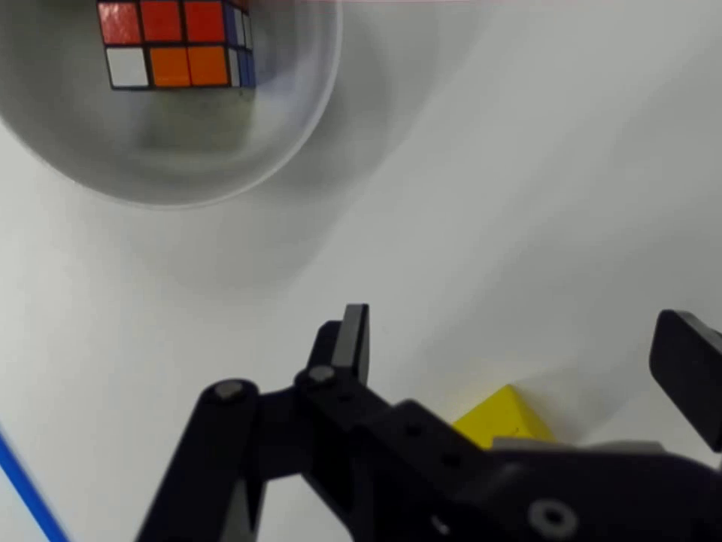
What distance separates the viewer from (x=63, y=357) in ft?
1.159

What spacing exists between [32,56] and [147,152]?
0.064 metres

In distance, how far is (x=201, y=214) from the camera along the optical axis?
1.044 feet

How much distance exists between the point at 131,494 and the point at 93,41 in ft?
1.002

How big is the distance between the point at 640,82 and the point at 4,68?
318mm

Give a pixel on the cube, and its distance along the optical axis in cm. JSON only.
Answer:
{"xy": [167, 46], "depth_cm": 23.0}

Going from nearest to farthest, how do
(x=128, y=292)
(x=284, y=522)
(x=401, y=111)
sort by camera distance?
(x=401, y=111) → (x=128, y=292) → (x=284, y=522)

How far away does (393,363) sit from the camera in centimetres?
34.3

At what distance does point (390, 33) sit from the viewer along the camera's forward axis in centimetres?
28.3

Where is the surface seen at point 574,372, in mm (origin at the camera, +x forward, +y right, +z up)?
(338, 144, -68)

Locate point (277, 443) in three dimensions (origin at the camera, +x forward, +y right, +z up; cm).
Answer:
(11.4, -1.8, -3.8)

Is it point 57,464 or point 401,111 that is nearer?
point 401,111

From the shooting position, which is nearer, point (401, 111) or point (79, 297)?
point (401, 111)

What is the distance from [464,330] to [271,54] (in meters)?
0.201

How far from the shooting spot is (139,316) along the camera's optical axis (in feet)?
1.120

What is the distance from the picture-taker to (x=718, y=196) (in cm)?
29.8

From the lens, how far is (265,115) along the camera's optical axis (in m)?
0.288

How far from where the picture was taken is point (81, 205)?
32.0 cm
